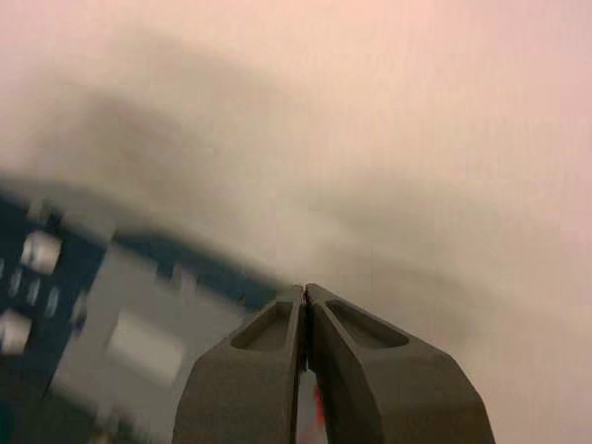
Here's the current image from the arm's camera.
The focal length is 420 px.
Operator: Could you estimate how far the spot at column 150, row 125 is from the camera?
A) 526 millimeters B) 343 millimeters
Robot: B
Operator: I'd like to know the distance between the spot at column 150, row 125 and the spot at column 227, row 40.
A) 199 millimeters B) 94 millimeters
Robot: B
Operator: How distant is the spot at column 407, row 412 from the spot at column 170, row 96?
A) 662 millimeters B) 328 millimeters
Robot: B
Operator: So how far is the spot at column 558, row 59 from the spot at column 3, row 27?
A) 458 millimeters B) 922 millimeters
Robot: A
